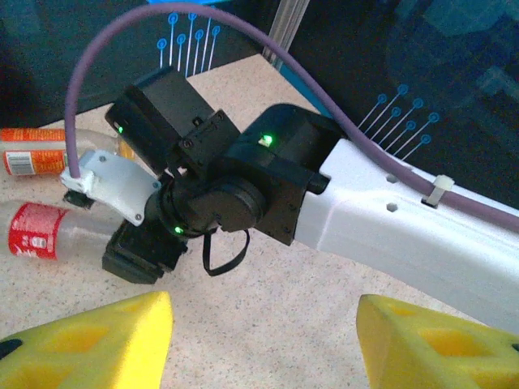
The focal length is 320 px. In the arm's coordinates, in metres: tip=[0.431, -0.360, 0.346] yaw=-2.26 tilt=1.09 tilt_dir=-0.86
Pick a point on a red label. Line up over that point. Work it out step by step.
Red label: at (35, 224)
Where the gripper would land: (172, 375)
Error right in the image ≈ -0.173 m
Error up in the image ≈ 0.133 m
Image right, in the arm's axes = (cos(yaw), sin(yaw)) = (cos(-2.26), sin(-2.26)) = (-0.636, -0.772)
Image up, in the arm's axes = (-sin(yaw), cos(yaw)) = (0.772, -0.636)
Move = error right · image right + error up · image up = -0.173 · (-0.636, -0.772) + 0.133 · (0.772, -0.636) = (0.213, 0.049) m
Goal = tip + move = (0.431, -0.360) + (0.213, 0.049) = (0.644, -0.311) m
Distance to move = √(0.213² + 0.049²) = 0.219 m
Already lined up (within 0.02 m)? 0.219 ≥ 0.02, so no
